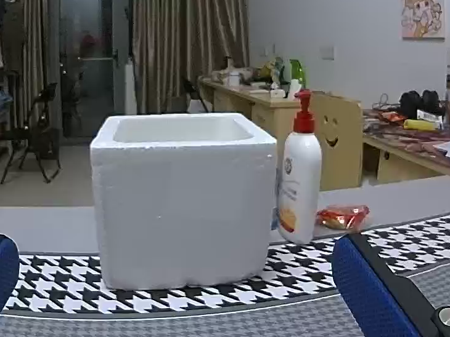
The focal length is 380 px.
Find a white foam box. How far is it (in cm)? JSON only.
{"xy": [183, 187], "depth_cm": 35.1}
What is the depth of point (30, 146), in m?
3.04
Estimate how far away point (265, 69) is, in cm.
304.8
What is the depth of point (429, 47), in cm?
141.7
